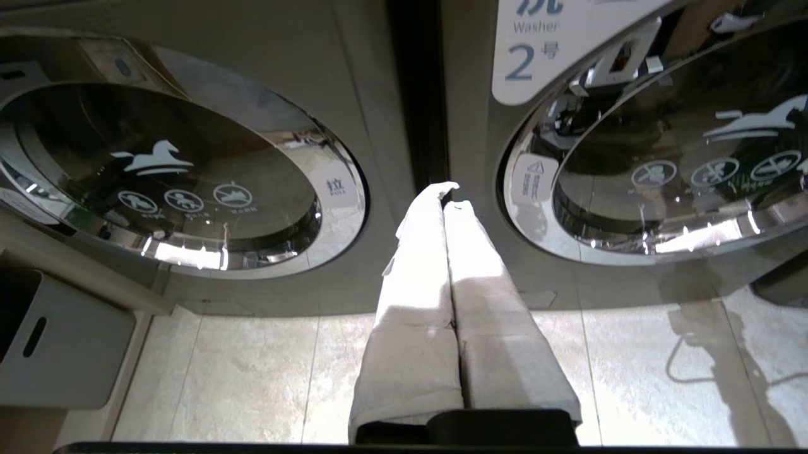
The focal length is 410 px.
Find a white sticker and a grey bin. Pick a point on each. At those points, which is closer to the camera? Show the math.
White sticker: pixel (534, 169), depth ≈ 53.6 cm
Grey bin: pixel (65, 333), depth ≈ 94.8 cm
Comparison: 53.6 < 94.8
Closer to the camera: white sticker
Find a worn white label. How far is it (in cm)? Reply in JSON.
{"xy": [38, 215], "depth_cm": 67.2}
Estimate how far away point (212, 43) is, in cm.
37.8
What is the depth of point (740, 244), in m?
0.700
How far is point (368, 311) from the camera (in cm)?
109.2
